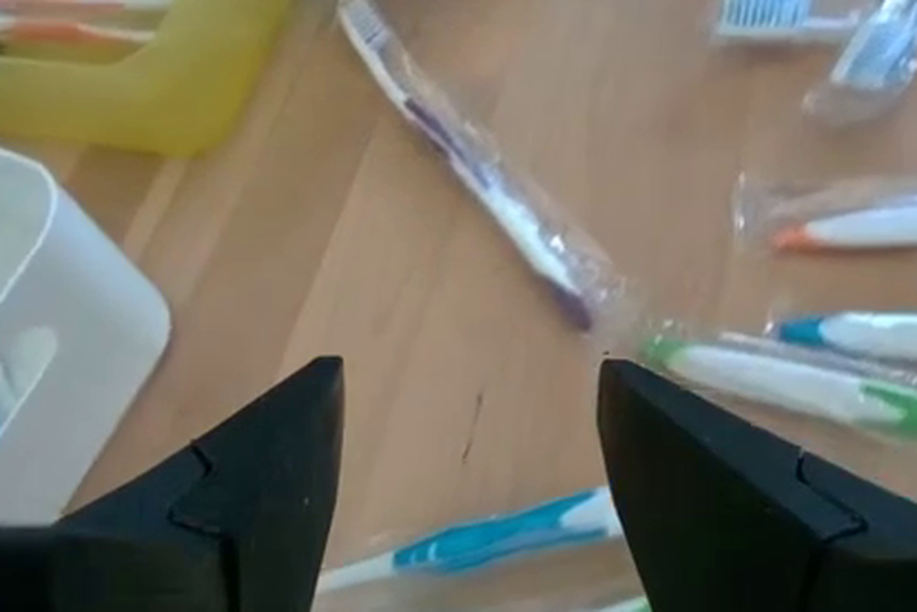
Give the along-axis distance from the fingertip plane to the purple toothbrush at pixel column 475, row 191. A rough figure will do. 6 in.
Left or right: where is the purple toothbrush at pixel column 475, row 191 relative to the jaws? Right.
